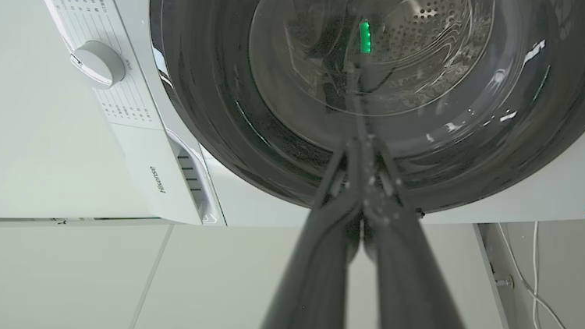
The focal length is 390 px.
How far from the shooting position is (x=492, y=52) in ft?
1.30

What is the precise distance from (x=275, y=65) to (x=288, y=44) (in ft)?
0.10

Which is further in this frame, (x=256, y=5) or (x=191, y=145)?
(x=191, y=145)

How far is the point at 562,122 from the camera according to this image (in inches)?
15.63

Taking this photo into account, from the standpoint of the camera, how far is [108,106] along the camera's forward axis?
1.730ft

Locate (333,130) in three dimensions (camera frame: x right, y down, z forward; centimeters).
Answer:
(5.4, -4.6, 51.3)

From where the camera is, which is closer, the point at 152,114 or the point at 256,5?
the point at 256,5

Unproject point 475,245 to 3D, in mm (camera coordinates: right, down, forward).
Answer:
(703, 319, 1430)

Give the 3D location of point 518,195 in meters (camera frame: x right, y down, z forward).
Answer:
(0.331, 0.048, 0.529)

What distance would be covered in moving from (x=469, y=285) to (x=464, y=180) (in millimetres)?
1012

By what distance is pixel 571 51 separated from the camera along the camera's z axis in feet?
1.12

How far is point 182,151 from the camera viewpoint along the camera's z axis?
553mm

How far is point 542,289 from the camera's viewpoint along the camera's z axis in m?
1.01

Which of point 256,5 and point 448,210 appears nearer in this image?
point 256,5

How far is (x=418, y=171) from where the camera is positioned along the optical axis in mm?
512

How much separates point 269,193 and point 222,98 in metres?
0.16

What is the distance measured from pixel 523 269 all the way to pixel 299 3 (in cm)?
113.4

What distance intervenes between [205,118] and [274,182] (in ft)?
0.41

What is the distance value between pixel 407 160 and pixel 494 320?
1.01 meters

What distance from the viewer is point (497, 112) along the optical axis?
1.411 feet

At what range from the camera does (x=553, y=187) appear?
0.52 meters
